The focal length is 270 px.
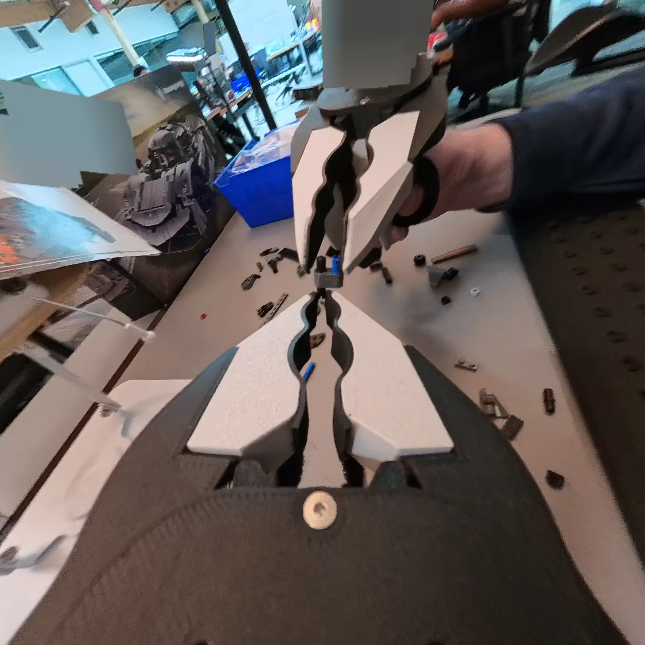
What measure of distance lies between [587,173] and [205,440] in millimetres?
357

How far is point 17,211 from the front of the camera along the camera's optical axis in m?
0.218

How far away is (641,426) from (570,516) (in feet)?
0.205

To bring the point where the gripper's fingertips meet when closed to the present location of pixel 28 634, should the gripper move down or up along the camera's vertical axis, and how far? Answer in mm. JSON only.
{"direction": "down", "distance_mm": 61}

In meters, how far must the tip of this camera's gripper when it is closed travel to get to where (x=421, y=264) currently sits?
0.205

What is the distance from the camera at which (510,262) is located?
274 mm

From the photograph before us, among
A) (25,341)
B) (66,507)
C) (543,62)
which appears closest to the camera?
(25,341)

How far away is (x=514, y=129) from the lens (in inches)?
9.09

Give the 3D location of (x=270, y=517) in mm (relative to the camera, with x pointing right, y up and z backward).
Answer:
(-9, -35, -48)

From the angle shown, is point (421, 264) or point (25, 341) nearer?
point (25, 341)

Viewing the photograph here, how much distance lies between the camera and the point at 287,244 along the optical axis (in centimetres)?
45.6

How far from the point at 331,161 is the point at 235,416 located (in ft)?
0.495

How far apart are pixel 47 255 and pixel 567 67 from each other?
3343mm

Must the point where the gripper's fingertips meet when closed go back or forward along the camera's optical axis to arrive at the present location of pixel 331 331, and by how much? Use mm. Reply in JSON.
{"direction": "forward", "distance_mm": 148}

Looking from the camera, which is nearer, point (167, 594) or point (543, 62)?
point (167, 594)

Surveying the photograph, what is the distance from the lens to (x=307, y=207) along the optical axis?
142 mm

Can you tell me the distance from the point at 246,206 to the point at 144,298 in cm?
24.1

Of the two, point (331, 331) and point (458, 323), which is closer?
point (458, 323)

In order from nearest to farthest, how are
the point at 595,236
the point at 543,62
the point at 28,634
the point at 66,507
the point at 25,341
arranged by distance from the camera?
the point at 28,634 < the point at 25,341 < the point at 595,236 < the point at 66,507 < the point at 543,62

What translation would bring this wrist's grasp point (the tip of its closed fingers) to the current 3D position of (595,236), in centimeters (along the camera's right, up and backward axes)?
(23.5, 5.9, -8.1)

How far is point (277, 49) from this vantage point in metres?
4.269

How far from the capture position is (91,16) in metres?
4.969

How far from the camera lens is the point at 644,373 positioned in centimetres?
16.2

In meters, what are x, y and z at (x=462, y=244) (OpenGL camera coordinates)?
(0.162, 0.090, -0.313)

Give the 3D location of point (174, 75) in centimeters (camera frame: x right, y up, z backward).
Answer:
(-27.4, 46.0, -50.3)

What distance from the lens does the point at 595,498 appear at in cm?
15.1

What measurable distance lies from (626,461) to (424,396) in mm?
162
